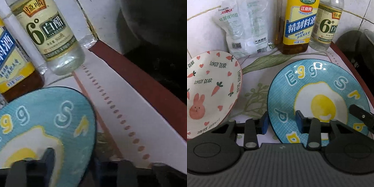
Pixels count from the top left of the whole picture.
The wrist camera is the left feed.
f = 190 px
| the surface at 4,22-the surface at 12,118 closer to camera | The surface at 12,118 |
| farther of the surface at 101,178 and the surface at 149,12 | The surface at 149,12 |
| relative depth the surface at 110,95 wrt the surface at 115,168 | 133mm |
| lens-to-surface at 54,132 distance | 192mm |
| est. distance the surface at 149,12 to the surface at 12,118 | 211mm |
